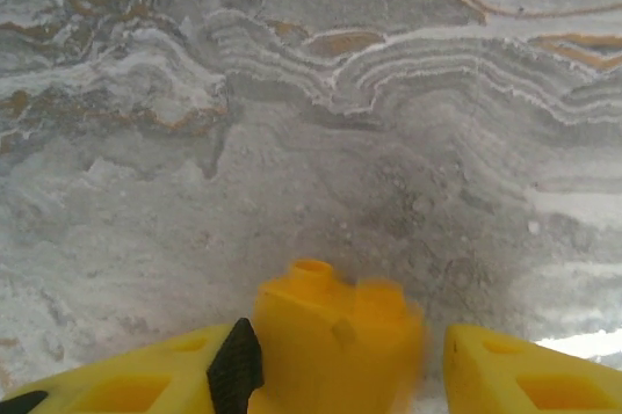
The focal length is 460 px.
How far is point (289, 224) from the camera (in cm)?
10.4
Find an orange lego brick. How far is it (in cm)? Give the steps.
Position in the image: (344, 346)
Edge pixels: (262, 356), (422, 368)
Size in pixels = sqrt((422 - 262)^2 + (368 - 356)^2) = 160 px
True size: about 3.4 cm
Depth = focal length * true size / size in pixels = 460 * 3.4 / 160 = 9.8 cm
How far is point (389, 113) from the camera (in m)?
0.099
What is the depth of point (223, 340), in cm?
8.1
